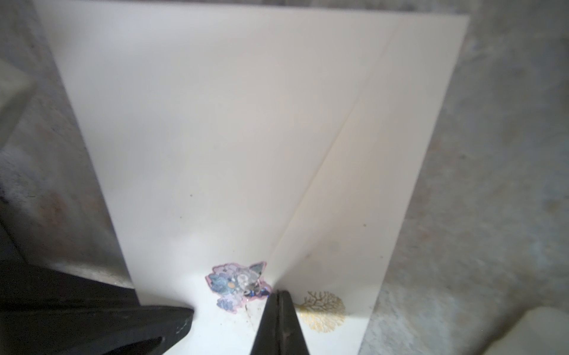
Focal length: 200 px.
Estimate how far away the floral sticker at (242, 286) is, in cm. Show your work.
Physical span ≈ 2.1 cm
Edge pixels: (231, 262), (249, 300)
Apparent span = √((249 − 231)² + (300 − 262)²) = 42 px
Distance = focal length × physical span / apparent span = 200 × 2.1 / 42 = 10.0 cm
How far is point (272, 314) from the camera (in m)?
0.075
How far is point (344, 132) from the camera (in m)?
0.064
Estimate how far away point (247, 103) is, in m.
0.065
